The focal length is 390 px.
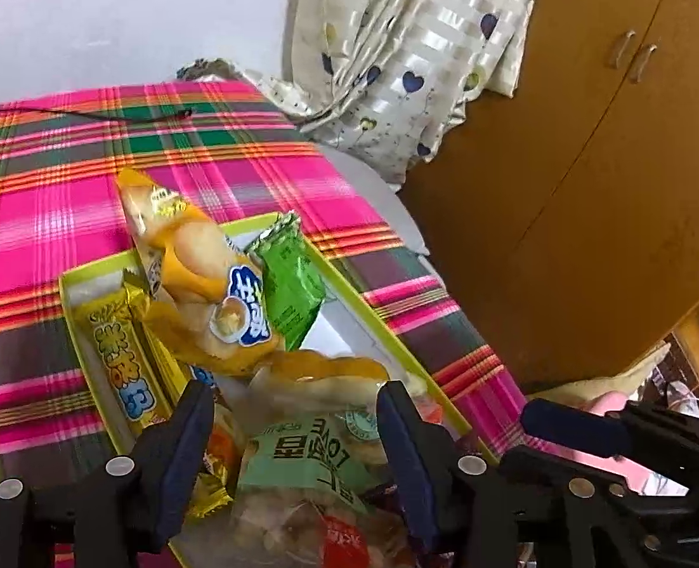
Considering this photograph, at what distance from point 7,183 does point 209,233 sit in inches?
9.65

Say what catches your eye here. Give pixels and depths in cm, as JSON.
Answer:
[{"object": "small green packet", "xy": [292, 284], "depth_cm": 21.4}, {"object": "yellow biscuit bag", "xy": [200, 297], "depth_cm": 14.4}, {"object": "long yellow bar", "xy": [117, 360], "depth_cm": 15.8}, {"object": "green label", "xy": [314, 462], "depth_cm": 13.4}, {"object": "wooden wardrobe", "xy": [612, 170], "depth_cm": 65.8}]

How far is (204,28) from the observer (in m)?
0.552

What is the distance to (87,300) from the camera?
176 millimetres

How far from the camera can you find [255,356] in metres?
0.169

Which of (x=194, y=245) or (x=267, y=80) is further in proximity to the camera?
(x=267, y=80)

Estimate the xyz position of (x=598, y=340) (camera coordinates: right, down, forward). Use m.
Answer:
(0.574, 0.122, 0.752)

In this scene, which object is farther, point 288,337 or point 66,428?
point 288,337

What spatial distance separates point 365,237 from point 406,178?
81.1 cm

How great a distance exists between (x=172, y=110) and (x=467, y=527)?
460 millimetres

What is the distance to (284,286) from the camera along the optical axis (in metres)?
0.214

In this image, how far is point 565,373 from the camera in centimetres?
83.4

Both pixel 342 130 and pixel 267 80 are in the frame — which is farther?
pixel 342 130

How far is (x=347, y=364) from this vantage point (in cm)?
17.7

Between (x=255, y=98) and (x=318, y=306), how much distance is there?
1.238 ft

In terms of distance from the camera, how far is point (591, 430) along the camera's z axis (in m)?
0.148

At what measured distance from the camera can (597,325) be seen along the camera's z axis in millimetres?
748

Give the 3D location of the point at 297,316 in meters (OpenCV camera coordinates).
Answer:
(-0.029, 0.018, 0.212)
